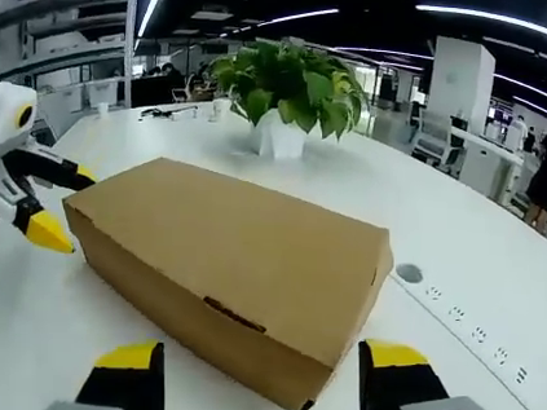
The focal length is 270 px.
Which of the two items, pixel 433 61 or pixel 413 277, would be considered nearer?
pixel 413 277

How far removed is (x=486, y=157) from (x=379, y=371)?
9.968 feet

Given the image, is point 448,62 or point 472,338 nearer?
point 472,338

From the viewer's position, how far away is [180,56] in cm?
583.9

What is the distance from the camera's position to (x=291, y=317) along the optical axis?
0.453 feet

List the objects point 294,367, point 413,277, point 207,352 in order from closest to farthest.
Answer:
point 294,367, point 207,352, point 413,277

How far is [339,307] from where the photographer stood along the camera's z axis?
147 millimetres

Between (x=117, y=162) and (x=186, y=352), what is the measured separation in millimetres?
552

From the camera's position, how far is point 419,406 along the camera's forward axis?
47 millimetres

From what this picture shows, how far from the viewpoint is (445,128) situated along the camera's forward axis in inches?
101.36

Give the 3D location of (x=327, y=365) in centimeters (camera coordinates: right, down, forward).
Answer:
(2.7, 7.6, 11.2)

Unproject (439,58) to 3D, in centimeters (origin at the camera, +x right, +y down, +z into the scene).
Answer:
(327.4, -294.4, 408.4)

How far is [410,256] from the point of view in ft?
1.17

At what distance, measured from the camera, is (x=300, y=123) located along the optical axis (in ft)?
1.88

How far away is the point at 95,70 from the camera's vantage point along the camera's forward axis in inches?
173.01

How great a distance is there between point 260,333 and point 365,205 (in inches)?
16.12

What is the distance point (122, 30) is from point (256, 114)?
4.02 metres

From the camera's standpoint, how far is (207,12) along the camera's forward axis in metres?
4.98

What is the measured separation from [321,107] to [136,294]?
0.51 metres

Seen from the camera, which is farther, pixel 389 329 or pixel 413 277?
pixel 413 277

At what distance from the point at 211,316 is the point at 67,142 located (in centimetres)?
98.9

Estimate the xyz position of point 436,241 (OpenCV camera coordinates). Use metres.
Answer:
(0.277, 0.056, 0.400)

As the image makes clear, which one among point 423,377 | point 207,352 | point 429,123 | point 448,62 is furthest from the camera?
point 448,62
